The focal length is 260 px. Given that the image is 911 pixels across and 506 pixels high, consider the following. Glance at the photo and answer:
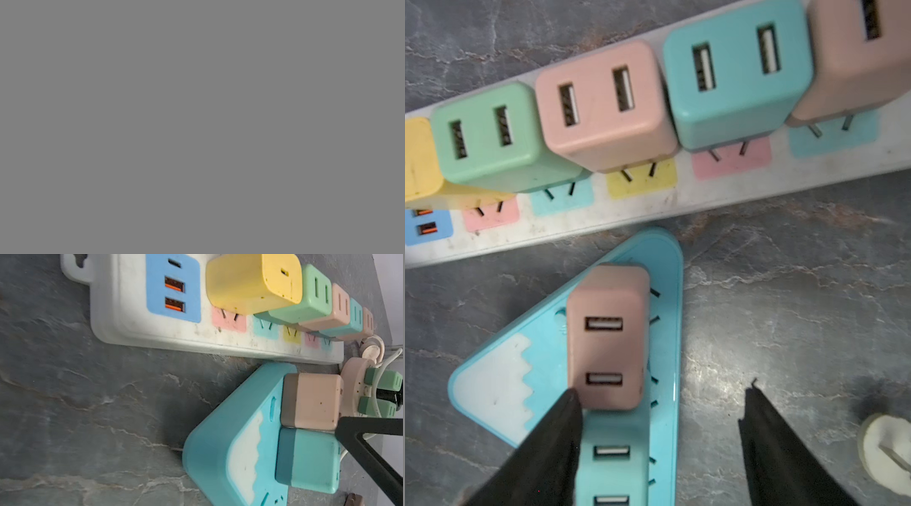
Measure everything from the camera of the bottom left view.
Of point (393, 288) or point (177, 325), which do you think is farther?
point (393, 288)

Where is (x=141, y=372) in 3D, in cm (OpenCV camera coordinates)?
(-3.3, -0.4, 16.2)

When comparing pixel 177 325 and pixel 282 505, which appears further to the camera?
pixel 282 505

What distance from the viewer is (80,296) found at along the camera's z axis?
142 mm

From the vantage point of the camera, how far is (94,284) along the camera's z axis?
13.7 cm

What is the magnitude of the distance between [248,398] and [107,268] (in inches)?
4.15

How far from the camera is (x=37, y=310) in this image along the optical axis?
0.429ft

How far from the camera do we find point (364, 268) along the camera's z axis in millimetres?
485

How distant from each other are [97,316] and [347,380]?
0.35 metres

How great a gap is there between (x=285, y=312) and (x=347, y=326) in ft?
0.26

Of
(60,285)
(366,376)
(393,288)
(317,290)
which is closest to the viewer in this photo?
(60,285)

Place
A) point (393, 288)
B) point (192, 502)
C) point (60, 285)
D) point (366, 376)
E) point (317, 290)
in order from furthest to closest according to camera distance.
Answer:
point (393, 288) > point (366, 376) > point (192, 502) > point (317, 290) > point (60, 285)

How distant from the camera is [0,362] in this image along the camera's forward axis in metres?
0.12

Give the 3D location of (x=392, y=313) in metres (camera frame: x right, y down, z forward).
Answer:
(0.561, -0.185, 0.661)

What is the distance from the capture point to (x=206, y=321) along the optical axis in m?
0.15

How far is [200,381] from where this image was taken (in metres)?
0.19

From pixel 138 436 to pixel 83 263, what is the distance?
8.8cm

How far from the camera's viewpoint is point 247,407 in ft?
0.54

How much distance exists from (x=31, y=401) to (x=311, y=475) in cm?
16.7

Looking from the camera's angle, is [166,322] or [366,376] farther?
[366,376]

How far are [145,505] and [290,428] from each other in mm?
110

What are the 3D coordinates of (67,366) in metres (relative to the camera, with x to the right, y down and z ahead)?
(-0.061, -0.006, 0.137)

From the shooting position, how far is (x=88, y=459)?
142 millimetres
